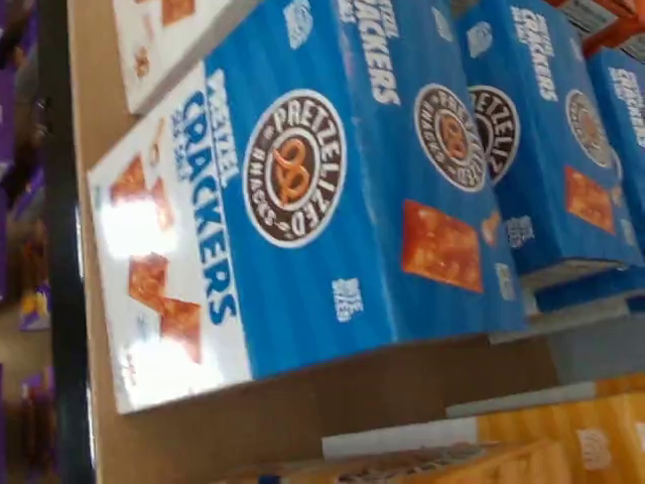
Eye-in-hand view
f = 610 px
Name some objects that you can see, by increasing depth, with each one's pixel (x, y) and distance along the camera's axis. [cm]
- blue pretzel cracker box: [316, 189]; 21.1 cm
- orange snack box: [603, 439]; 26.1 cm
- blue pretzel cracker box: [545, 144]; 27.7 cm
- blue pretzel cracker box: [616, 285]; 33.1 cm

